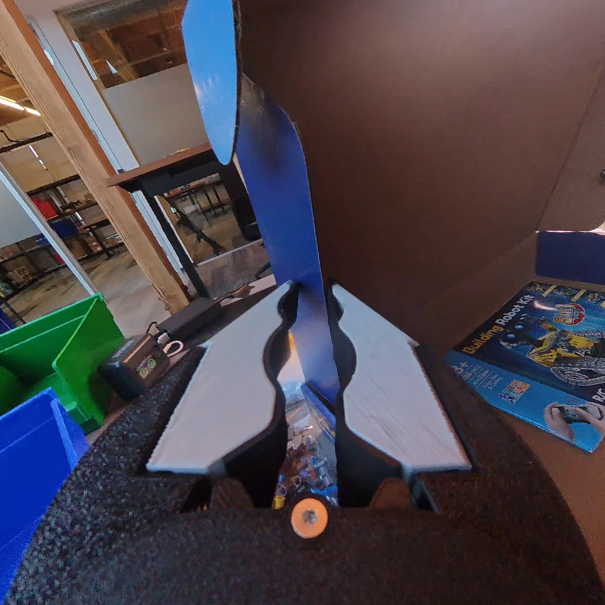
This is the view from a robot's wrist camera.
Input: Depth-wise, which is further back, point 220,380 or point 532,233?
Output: point 532,233
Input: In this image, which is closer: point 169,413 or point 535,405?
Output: point 169,413
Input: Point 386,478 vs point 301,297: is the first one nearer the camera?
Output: yes
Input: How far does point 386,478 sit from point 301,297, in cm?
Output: 9.9
